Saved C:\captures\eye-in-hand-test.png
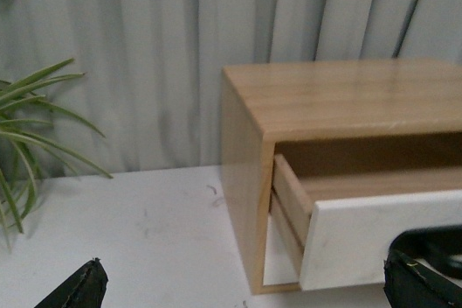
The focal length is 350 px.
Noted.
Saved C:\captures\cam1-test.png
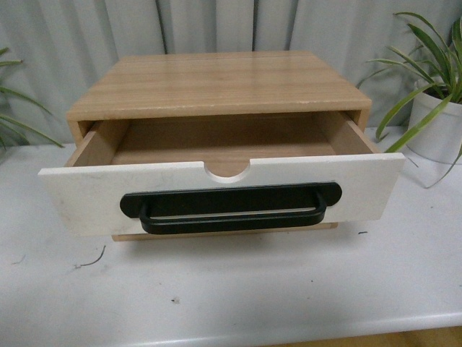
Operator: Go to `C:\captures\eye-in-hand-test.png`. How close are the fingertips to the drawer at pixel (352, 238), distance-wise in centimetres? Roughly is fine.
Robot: around 17 centimetres
